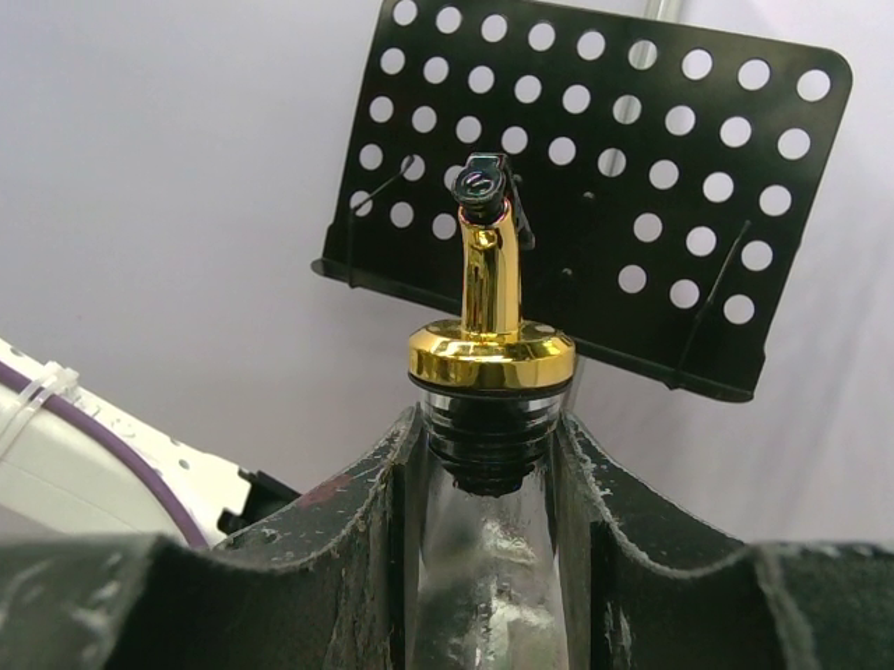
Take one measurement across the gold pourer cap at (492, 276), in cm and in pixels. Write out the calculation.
True span ≈ 4.5 cm
Endpoints: (492, 155), (492, 391)
Span in the image = 391 − 155 = 236 px
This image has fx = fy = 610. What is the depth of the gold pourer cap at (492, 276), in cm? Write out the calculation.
Depth = focal length × true span ÷ span in the image = 610 × 4.5 ÷ 236 = 11.6 cm
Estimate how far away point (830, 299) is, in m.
0.56
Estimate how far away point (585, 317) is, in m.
0.51
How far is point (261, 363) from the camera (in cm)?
68.7
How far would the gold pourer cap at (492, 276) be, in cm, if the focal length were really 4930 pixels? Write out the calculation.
Depth = focal length × true span ÷ span in the image = 4930 × 4.5 ÷ 236 = 94.0 cm
